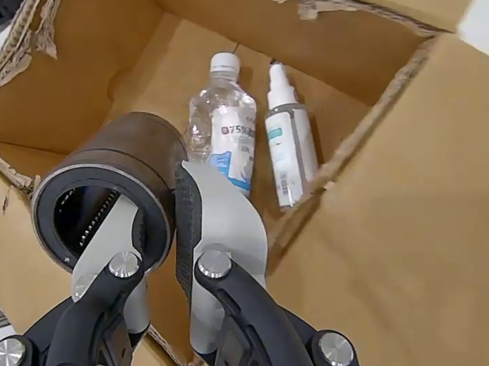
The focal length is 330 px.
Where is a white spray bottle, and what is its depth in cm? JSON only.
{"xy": [286, 147], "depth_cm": 29.2}
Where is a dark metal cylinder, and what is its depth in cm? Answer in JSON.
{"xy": [118, 165], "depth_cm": 11.5}
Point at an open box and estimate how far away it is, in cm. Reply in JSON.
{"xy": [464, 209], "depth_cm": 14.4}
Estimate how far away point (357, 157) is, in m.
0.162
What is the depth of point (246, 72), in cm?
35.6
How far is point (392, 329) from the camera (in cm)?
16.0
